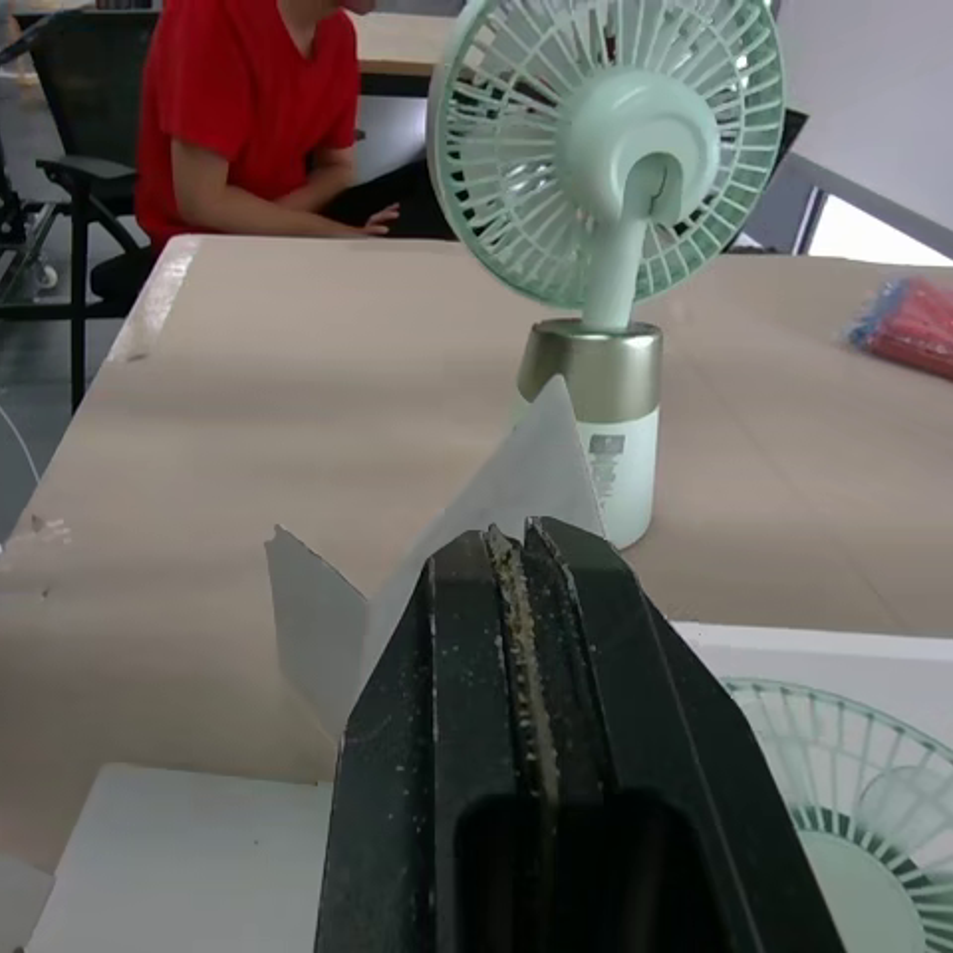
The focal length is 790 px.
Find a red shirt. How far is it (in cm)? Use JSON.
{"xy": [235, 90], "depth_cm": 102.5}
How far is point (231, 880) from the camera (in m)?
0.220
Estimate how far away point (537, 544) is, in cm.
8.4
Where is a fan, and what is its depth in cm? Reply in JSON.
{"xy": [928, 858], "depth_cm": 15.5}
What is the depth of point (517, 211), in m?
0.309
